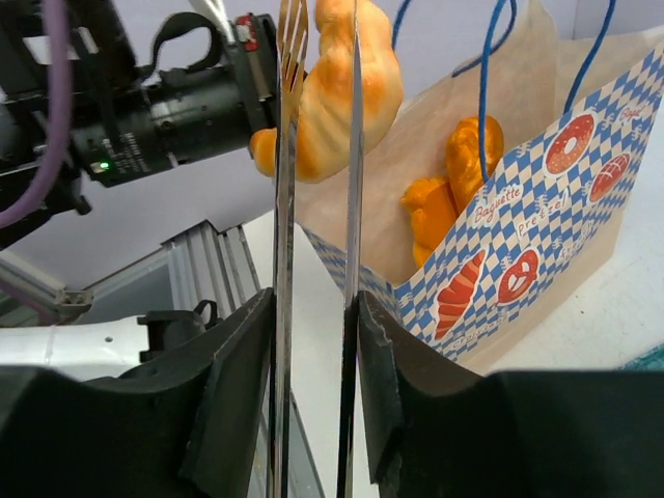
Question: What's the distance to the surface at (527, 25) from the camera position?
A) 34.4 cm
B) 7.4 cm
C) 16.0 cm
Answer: A

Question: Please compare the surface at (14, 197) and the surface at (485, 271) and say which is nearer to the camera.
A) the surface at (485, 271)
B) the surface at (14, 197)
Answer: B

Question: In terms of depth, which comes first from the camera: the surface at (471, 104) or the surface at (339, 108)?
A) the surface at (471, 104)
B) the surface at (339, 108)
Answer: B

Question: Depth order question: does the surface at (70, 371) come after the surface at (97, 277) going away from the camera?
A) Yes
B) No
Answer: B

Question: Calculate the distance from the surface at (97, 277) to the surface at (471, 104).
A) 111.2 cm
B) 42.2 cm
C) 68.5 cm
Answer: C

